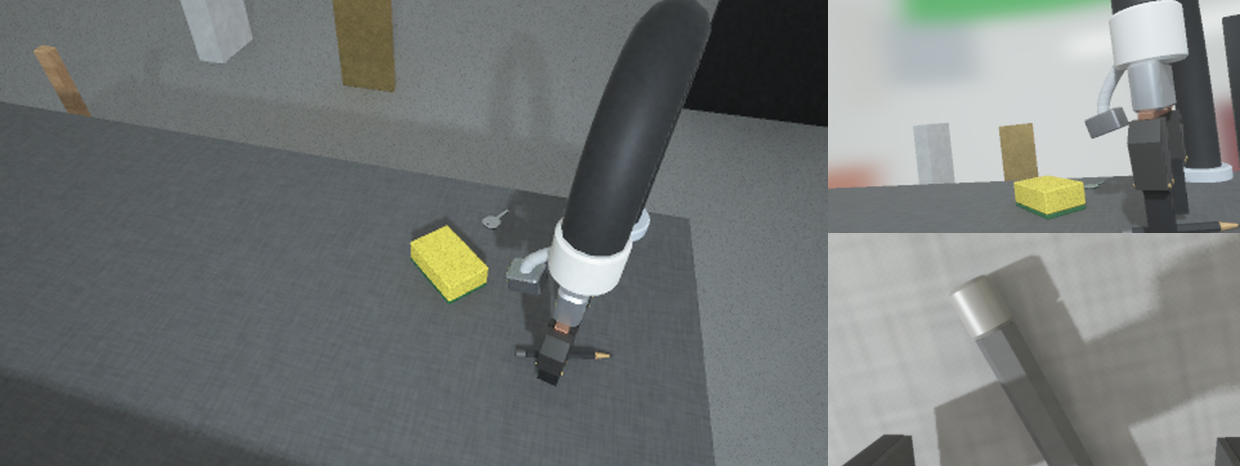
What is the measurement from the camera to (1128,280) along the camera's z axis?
0.341ft

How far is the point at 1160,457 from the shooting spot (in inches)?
4.43

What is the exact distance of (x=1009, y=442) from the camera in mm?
116

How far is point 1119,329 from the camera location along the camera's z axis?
107 mm
